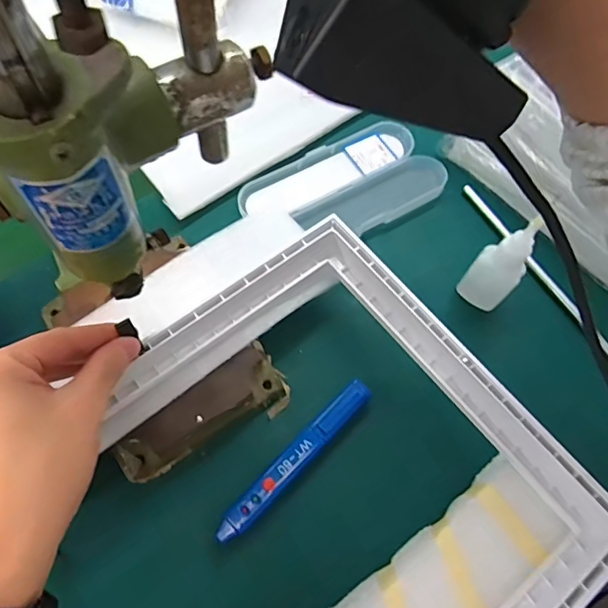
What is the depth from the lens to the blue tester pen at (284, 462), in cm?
34.6
